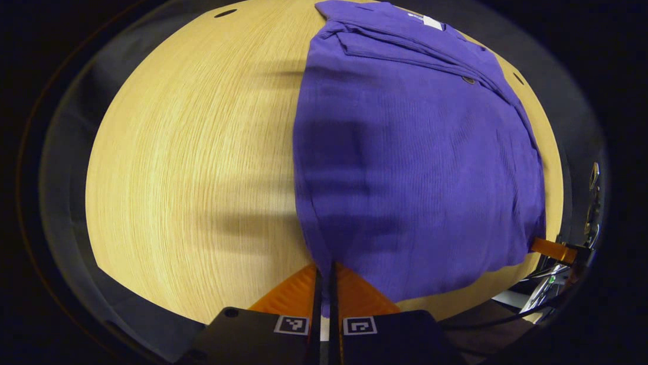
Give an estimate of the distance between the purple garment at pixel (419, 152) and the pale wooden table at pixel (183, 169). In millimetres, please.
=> Approx. 254mm
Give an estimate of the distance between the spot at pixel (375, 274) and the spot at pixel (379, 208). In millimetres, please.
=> Approx. 69mm
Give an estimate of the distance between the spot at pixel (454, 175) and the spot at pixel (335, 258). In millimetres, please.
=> Approx. 153mm
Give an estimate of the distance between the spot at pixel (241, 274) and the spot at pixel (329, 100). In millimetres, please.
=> Approx. 220mm
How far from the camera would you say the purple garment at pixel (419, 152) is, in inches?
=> Approx. 6.5in
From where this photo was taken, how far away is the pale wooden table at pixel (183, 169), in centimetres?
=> Approx. 17.3cm
